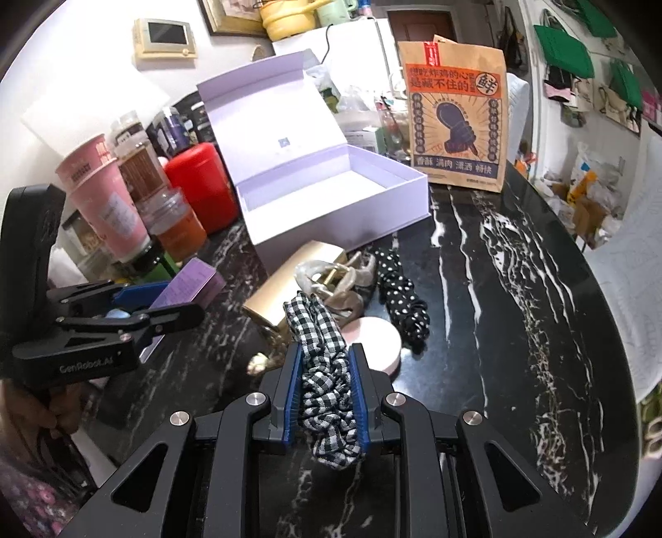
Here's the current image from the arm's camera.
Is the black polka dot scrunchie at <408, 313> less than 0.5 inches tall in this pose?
no
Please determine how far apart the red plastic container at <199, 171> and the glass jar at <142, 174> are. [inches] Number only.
3.7
